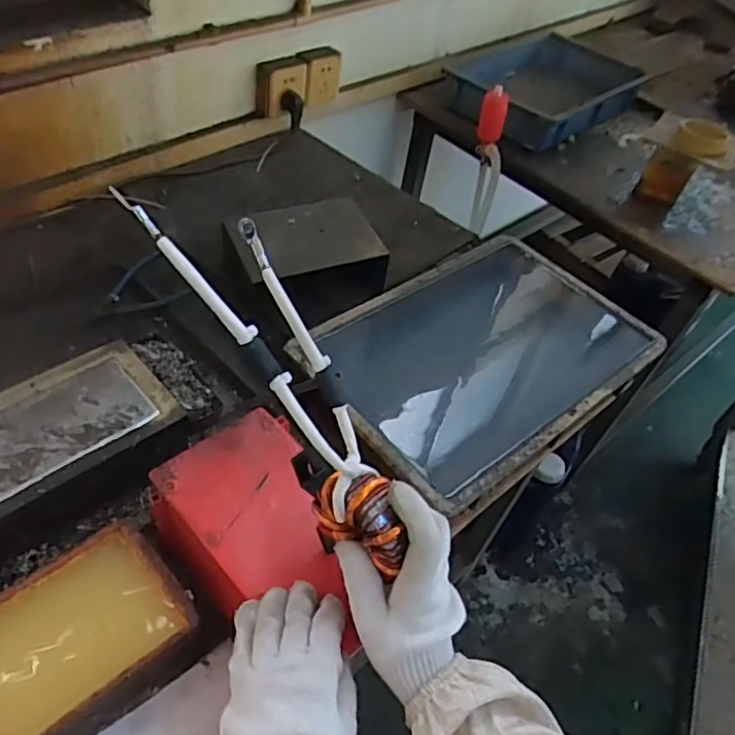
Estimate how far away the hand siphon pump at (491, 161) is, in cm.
127.4
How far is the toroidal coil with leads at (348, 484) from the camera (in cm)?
43.4
